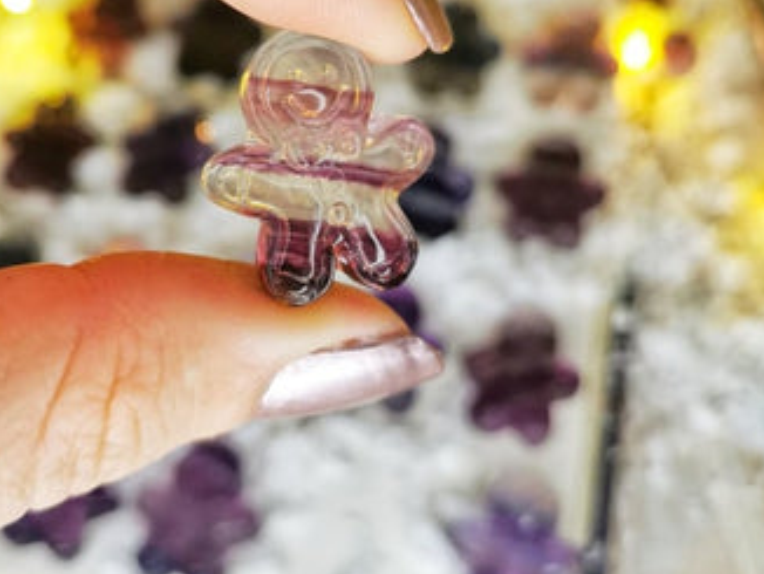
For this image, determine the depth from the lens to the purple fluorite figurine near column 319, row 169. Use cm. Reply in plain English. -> The photo places the purple fluorite figurine near column 319, row 169 at a depth of 16.0 cm.
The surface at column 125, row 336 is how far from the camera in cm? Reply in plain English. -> Along the camera's viewing axis, the surface at column 125, row 336 is 15.4 cm out.
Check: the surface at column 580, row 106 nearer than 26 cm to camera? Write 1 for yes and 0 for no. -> 1
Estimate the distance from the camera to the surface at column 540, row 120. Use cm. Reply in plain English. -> The depth at the surface at column 540, row 120 is 19.0 cm.
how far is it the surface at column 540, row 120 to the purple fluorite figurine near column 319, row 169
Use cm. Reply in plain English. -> The distance of the surface at column 540, row 120 from the purple fluorite figurine near column 319, row 169 is about 3.7 cm.
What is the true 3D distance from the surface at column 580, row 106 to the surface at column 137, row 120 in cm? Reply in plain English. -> The distance separating the surface at column 580, row 106 and the surface at column 137, row 120 is roughly 4.1 cm.
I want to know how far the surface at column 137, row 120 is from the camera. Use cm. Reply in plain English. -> The depth at the surface at column 137, row 120 is 19.0 cm.
